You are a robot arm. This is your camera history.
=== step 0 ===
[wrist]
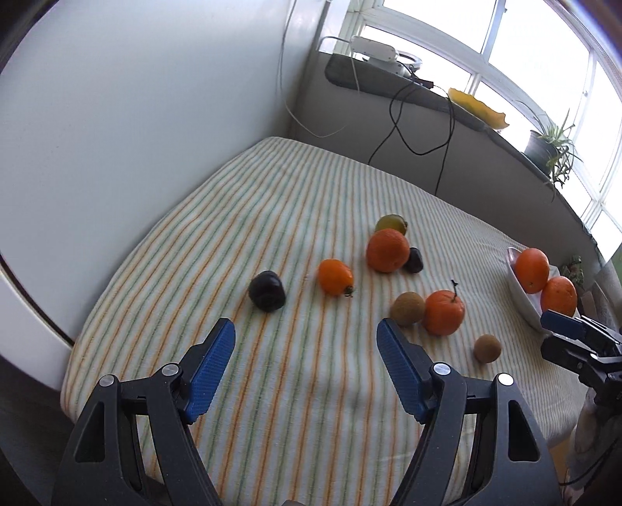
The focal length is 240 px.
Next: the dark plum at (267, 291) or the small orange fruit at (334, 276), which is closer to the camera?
dark plum
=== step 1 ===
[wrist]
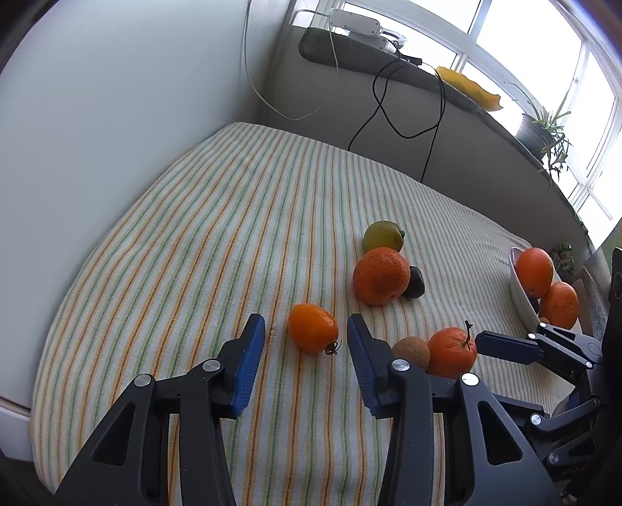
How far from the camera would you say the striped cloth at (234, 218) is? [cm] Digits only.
17.6
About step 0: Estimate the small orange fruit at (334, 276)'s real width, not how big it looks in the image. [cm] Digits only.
2.6
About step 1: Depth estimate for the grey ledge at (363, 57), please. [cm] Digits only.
34.7
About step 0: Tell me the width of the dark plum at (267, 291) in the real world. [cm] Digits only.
2.2
